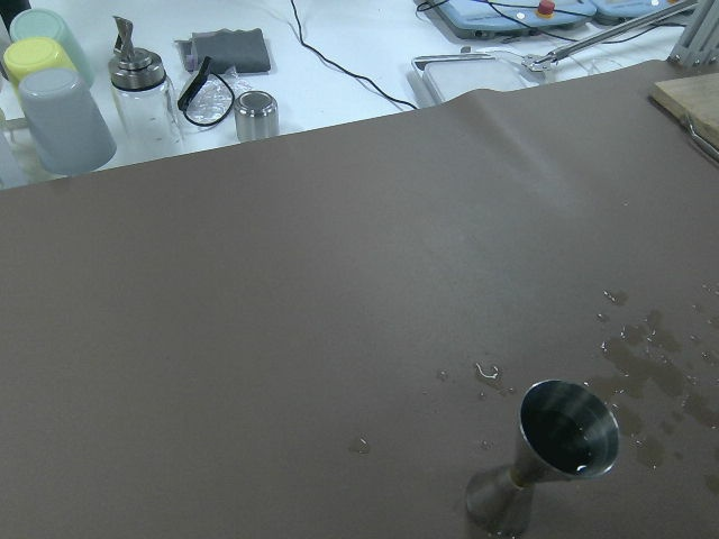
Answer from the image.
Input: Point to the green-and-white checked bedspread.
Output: Not in frame.
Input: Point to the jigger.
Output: x=553, y=450
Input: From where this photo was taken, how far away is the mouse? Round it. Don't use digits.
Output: No mouse visible.
